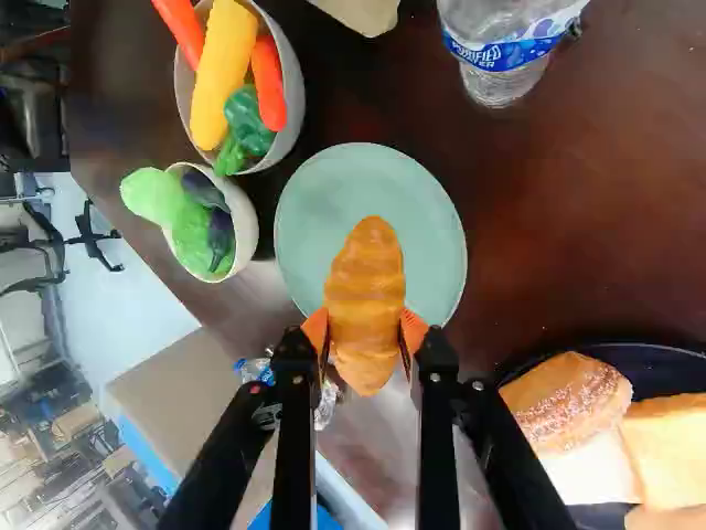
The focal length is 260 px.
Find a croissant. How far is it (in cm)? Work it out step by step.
Pixel: (364, 289)
Endpoints: (324, 305), (403, 305)
Apparent size = 403 - 324 = 79 px
Physical size ≈ 5.0 cm
Depth = focal length * physical size / apparent size = 260 * 5.0 / 79 = 16.5 cm
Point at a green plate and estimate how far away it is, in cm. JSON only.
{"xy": [346, 182], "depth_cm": 30.4}
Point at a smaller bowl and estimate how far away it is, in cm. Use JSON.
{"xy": [244, 215], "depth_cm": 34.4}
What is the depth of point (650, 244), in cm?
20.9
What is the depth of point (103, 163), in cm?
55.6
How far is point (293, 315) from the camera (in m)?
0.422
